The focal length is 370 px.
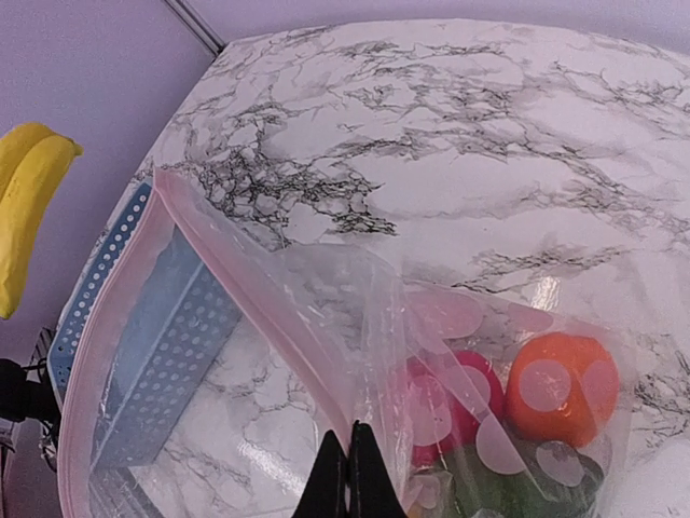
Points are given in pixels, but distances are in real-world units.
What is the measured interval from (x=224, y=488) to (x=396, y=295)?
0.800 feet

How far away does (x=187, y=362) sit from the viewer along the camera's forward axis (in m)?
0.335

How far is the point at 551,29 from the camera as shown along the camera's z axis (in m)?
0.335

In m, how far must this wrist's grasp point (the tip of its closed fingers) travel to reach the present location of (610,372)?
0.160

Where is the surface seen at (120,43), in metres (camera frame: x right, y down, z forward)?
(-0.437, -0.430, 0.579)

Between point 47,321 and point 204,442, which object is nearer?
point 204,442

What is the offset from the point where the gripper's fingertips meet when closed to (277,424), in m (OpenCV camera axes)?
(-0.053, 0.096, 0.208)

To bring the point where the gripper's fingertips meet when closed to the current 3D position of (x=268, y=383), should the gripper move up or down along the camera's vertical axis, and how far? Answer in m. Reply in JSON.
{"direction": "down", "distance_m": 0.064}

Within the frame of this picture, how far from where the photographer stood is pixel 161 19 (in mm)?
628

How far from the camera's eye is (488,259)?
27.8cm

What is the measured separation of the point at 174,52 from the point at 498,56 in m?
0.672

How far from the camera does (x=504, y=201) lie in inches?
11.44

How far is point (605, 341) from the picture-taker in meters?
0.212

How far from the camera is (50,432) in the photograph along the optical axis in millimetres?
453

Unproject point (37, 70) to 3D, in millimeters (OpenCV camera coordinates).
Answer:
(-547, -339, 465)

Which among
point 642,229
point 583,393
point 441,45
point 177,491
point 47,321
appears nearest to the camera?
point 583,393

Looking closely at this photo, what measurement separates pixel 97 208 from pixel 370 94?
590 millimetres

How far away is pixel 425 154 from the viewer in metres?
0.345

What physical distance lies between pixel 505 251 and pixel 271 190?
265 millimetres

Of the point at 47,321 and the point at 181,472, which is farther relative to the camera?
the point at 47,321

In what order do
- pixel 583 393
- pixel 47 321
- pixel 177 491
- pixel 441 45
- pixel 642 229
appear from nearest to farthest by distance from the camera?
pixel 583 393
pixel 642 229
pixel 177 491
pixel 441 45
pixel 47 321

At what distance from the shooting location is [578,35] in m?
0.316

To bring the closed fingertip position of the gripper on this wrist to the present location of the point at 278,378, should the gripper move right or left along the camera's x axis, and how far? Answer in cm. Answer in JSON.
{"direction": "left", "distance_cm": 5.3}

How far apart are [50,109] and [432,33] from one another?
0.667 meters

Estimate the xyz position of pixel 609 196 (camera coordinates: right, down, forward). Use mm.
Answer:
(225, -49, 247)

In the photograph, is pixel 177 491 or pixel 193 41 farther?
pixel 193 41

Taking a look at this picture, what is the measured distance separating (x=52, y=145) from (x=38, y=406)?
1.484ft
